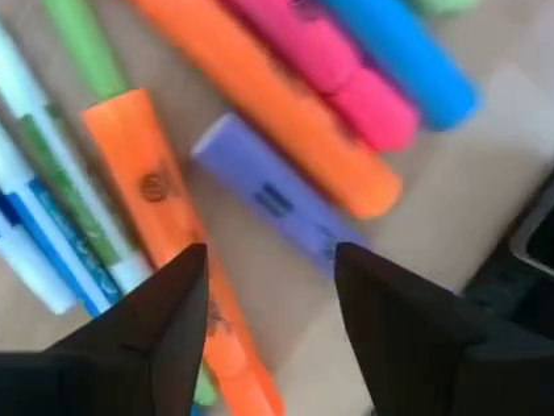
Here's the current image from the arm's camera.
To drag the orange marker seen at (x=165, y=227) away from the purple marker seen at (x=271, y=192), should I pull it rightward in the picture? no
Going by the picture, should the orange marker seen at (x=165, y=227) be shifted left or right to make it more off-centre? left
